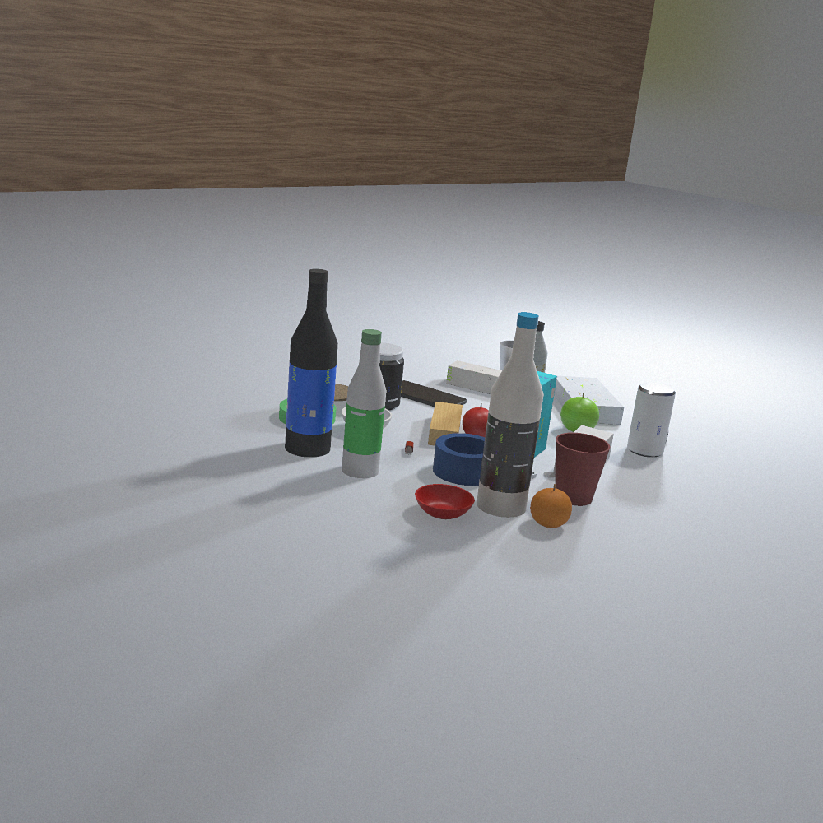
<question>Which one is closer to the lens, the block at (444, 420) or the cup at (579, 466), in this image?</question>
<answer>cup</answer>
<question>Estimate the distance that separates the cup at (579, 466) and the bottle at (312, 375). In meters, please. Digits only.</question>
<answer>0.44</answer>
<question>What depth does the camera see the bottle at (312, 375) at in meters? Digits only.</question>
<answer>1.51</answer>
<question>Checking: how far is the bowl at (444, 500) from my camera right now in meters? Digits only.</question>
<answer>1.43</answer>
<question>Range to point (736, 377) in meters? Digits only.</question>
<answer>2.24</answer>
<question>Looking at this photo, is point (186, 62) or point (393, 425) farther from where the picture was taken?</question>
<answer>point (186, 62)</answer>
